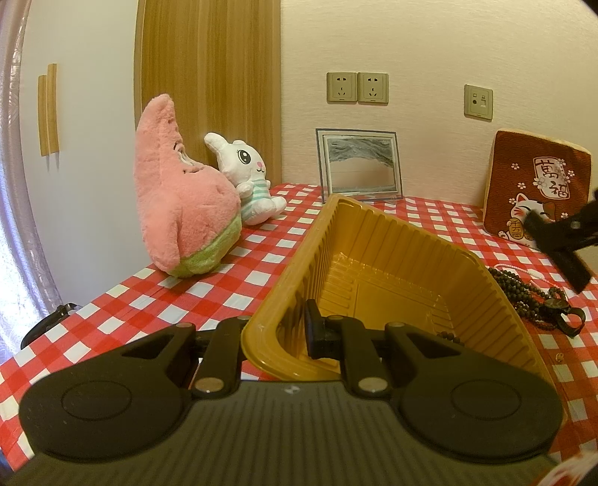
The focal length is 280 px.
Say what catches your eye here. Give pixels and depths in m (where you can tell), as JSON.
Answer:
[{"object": "yellow plastic tray", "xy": [392, 239], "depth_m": 0.320}, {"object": "red-and-white checked tablecloth", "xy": [261, 257], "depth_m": 0.417}, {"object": "red lucky-cat cushion", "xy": [538, 186]}, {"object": "pink star plush", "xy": [179, 202], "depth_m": 0.303}, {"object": "white rabbit plush", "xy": [250, 179], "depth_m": 0.493}]

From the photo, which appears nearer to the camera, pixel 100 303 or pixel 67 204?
pixel 100 303

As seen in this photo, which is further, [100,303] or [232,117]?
[232,117]

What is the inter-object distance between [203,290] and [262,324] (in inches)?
9.76

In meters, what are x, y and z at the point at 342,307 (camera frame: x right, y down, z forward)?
(0.047, 0.065, 0.246)

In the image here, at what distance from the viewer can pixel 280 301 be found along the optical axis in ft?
0.425

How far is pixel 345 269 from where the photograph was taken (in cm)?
31.1

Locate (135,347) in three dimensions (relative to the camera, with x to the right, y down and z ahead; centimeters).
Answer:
(-4.7, 3.4, 7.0)

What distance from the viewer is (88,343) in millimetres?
222

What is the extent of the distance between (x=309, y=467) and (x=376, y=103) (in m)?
0.788

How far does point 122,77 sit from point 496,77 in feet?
2.827

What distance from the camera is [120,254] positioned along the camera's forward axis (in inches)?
18.66

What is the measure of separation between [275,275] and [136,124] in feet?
0.992

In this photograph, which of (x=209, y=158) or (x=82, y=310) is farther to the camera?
(x=209, y=158)

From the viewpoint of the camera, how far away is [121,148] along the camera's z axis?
373 mm

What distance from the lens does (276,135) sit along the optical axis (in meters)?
0.767

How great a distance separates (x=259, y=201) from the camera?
490 mm

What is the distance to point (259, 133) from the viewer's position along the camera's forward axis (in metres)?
0.675
